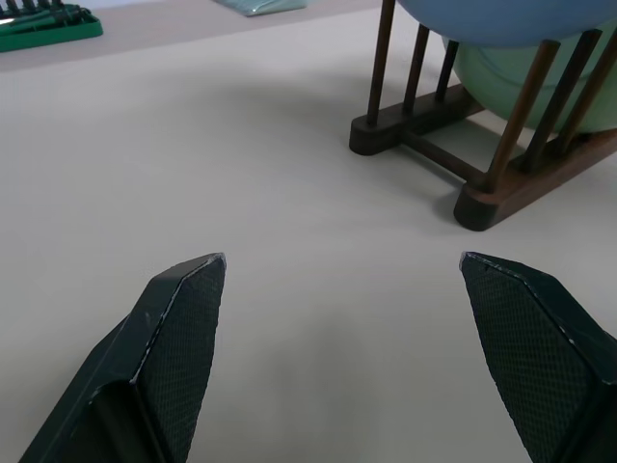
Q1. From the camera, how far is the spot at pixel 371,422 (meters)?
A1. 0.124

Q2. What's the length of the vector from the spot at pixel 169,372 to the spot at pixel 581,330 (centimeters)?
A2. 7.0

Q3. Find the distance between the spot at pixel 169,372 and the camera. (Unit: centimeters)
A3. 6.5

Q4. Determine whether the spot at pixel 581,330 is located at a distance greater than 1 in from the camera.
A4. yes

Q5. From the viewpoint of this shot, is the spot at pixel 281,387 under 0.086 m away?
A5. no

